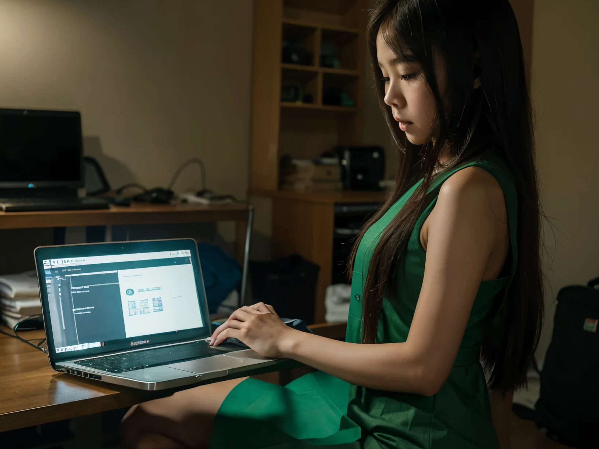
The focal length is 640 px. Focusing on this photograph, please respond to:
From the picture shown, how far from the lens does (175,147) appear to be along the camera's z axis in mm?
3347

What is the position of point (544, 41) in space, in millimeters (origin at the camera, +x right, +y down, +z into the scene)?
(1202, -895, 3107)

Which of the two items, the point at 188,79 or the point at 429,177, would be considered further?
the point at 188,79

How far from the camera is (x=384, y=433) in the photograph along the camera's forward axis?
1026mm

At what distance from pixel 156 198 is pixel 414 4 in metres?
1.86

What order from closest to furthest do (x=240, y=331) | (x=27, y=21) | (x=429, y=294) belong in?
(x=429, y=294) → (x=240, y=331) → (x=27, y=21)

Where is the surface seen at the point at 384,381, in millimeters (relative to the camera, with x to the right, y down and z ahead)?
(129, 238, 978)

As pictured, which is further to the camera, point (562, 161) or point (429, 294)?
point (562, 161)

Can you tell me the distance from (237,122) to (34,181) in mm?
1413

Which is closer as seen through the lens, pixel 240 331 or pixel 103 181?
pixel 240 331

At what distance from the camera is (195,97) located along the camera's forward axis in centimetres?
340

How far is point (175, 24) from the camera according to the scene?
3294mm

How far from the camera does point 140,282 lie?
1.36 metres

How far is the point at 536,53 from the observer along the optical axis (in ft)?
10.3

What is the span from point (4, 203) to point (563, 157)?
97.6 inches

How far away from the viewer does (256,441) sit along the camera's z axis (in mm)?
1034

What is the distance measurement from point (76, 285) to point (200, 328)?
0.29 metres

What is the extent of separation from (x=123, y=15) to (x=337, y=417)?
101 inches

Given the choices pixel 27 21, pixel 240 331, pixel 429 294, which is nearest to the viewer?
pixel 429 294

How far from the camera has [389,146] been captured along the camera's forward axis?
13.5 feet

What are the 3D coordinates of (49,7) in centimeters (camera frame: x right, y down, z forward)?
(-113, -98, 287)

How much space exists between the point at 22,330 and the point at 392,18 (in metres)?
1.15

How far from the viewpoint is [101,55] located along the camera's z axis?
10.0 ft
